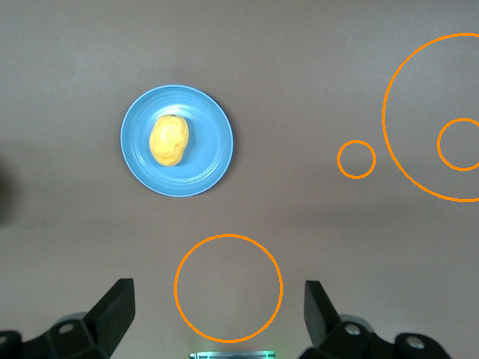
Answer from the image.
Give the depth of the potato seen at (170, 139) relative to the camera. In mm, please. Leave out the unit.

486

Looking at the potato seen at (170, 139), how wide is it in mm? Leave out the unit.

60

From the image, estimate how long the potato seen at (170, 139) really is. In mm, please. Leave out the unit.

86

